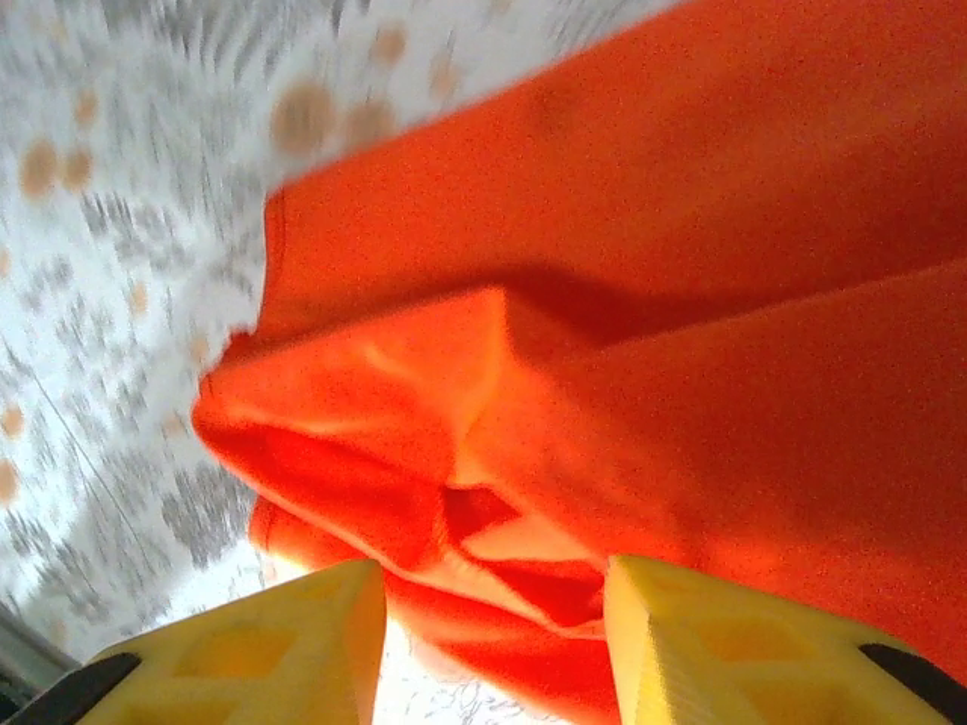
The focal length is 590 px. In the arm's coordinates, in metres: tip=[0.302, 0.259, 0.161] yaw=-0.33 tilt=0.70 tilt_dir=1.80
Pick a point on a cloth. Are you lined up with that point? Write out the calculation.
Cloth: pixel (636, 308)
Going straight down, the gripper lands at: (628, 513)
Gap right in the picture ~ 0.004 m
Gap up in the picture ~ 0.068 m
Picture right, in the arm's axes = (cos(yaw), sin(yaw)) = (cos(-0.33), sin(-0.33)) = (0.946, -0.324)
Picture up, in the arm's axes = (-sin(yaw), cos(yaw)) = (0.324, 0.946)
Move = gap right * picture right + gap up * picture up = 0.004 * (0.946, -0.324) + 0.068 * (0.324, 0.946) = (0.026, 0.063) m
New position = tip + move = (0.302, 0.259) + (0.026, 0.063) = (0.328, 0.322) m
Length of the move = sqrt(0.026**2 + 0.063**2) = 0.068 m
Lined up (within 0.02 m)? 0.068 >= 0.02, so no
